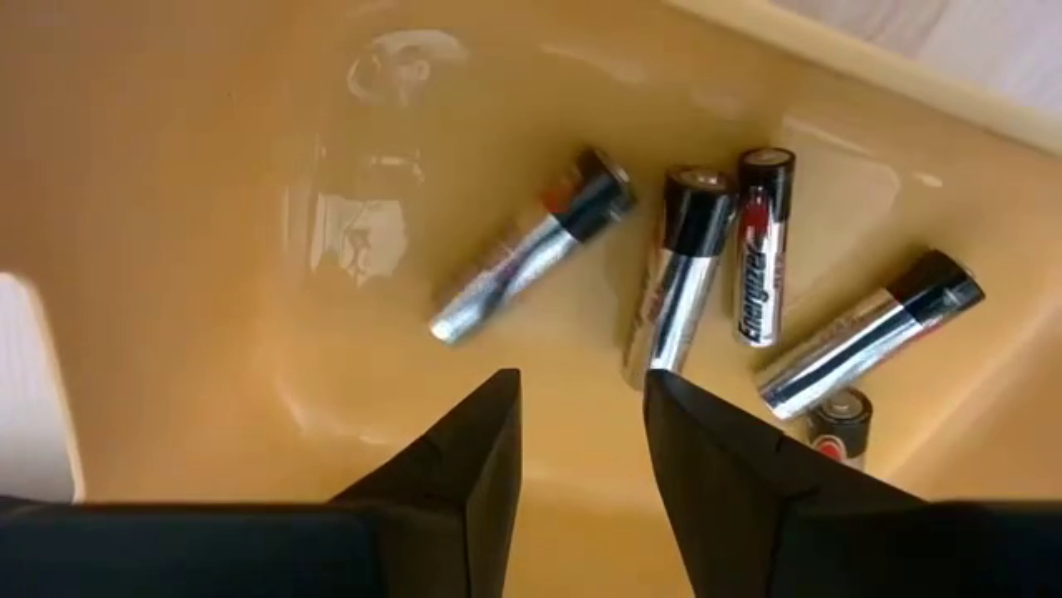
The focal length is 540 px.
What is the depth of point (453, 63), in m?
0.10
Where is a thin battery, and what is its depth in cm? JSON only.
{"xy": [699, 191], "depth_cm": 11.1}
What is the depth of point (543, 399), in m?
0.15
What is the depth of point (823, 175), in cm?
11.6
